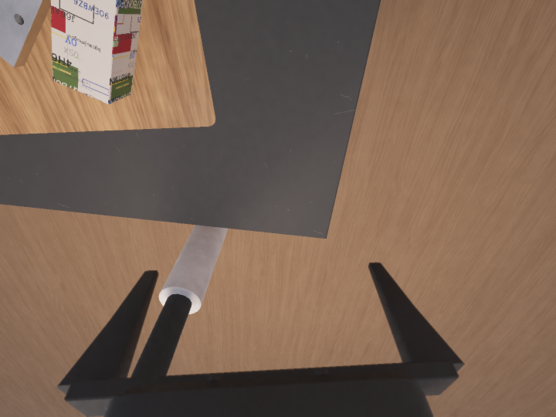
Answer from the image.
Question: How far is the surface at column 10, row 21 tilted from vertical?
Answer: Approx. 89 degrees

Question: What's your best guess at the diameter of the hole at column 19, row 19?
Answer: Approx. 1.1 centimeters

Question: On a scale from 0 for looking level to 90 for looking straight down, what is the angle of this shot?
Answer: Approx. 56 degrees

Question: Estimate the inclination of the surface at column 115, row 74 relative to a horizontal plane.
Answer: Approx. 90 degrees

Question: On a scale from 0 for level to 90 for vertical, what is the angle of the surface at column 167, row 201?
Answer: Approx. 0 degrees

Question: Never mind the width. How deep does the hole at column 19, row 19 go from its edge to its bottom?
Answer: Approx. 0.7 centimeters

